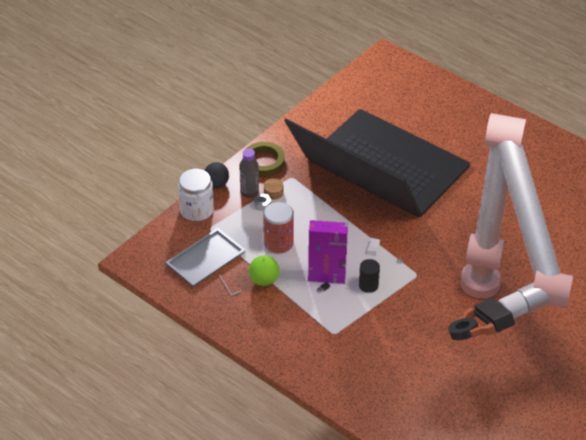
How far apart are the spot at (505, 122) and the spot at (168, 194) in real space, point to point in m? Approx. 1.82 m.
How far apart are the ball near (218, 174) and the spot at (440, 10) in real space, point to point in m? Approx. 2.11 m.
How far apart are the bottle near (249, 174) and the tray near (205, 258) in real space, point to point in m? Approx. 0.25 m.
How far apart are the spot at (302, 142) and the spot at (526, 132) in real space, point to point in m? Approx. 0.63 m.
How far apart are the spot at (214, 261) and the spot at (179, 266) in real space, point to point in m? Approx. 0.08 m.
